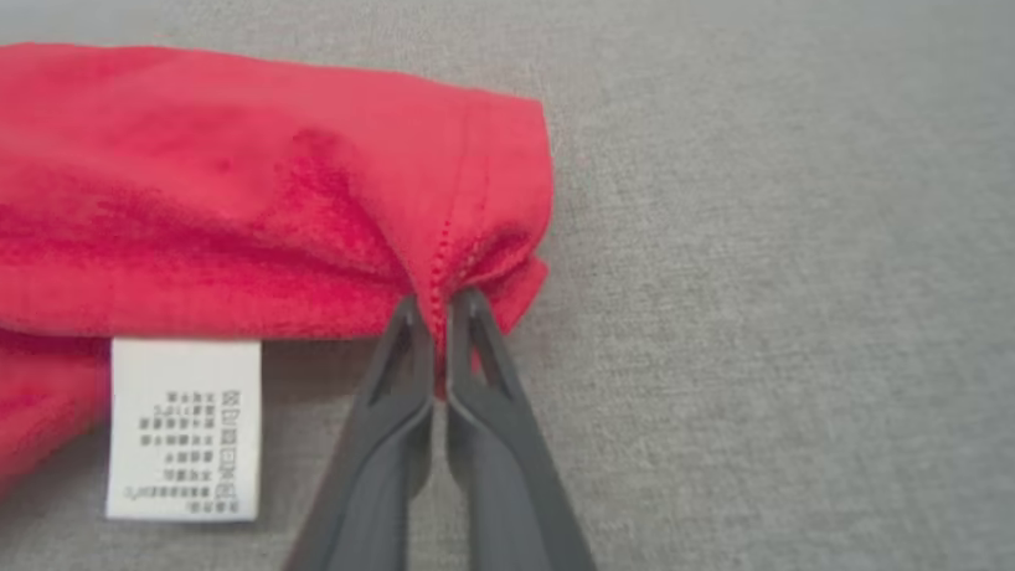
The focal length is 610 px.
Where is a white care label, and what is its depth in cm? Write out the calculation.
Position in the image: (186, 381)
Edge pixels: (181, 520), (188, 341)
Span in pixels = sqrt((188 - 181)^2 + (520 - 341)^2) = 179 px
Physical span: about 3.1 cm
Distance = focal length * physical span / span in pixels = 610 * 3.1 / 179 = 10.6 cm
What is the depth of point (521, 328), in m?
0.130
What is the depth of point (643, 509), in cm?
10.3
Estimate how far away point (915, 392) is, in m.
0.108
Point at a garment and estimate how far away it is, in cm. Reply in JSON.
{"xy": [4, 204], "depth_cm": 11.9}
